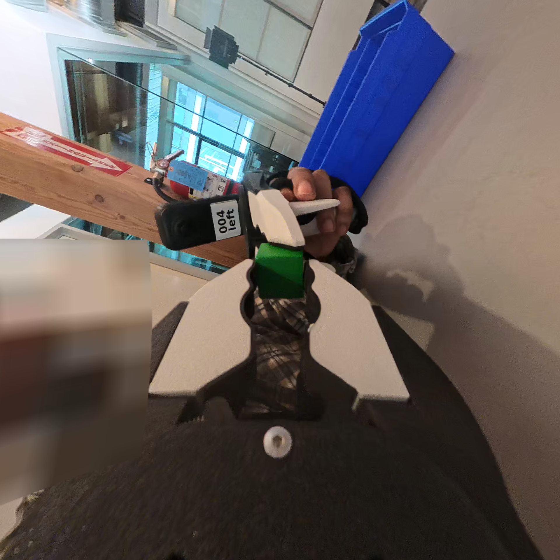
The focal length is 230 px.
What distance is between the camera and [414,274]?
27.4 cm

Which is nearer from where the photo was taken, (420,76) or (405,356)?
(405,356)

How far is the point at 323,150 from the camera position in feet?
1.87

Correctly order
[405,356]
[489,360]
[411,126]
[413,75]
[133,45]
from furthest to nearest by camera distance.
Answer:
[133,45]
[411,126]
[413,75]
[489,360]
[405,356]

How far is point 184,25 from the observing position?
3589 millimetres

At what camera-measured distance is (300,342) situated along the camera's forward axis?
0.44 m

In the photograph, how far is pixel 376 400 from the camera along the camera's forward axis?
6.1 cm

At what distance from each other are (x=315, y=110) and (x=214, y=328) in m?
5.06

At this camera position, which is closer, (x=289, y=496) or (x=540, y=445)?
(x=289, y=496)

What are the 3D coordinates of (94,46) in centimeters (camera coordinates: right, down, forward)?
(-147.6, -185.9, 187.1)

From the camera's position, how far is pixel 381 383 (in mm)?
65

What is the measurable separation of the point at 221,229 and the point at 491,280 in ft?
0.82

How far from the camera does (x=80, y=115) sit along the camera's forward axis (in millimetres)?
2655

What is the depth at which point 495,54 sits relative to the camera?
10.36 inches

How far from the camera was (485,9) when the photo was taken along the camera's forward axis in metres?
0.30

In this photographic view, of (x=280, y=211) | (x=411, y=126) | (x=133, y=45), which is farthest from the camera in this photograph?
(x=133, y=45)

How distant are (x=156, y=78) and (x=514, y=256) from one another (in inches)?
194.54

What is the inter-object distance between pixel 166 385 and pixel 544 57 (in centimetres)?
38.3

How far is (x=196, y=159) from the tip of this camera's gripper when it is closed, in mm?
5257

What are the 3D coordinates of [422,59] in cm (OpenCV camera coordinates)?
(19.6, -30.5, 32.4)

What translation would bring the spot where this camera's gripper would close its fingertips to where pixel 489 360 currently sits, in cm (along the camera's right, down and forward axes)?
(16.1, 7.1, 3.6)

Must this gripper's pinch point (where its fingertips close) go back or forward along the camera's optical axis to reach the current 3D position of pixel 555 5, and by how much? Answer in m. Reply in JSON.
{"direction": "forward", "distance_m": 0.074}

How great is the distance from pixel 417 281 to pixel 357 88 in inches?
18.38

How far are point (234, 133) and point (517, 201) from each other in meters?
5.08

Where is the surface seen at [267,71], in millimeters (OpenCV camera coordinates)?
(-149, -2571, 2894)

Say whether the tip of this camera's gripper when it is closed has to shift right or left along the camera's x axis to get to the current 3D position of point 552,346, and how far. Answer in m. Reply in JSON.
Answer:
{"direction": "right", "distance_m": 0.175}

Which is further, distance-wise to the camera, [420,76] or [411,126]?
[411,126]
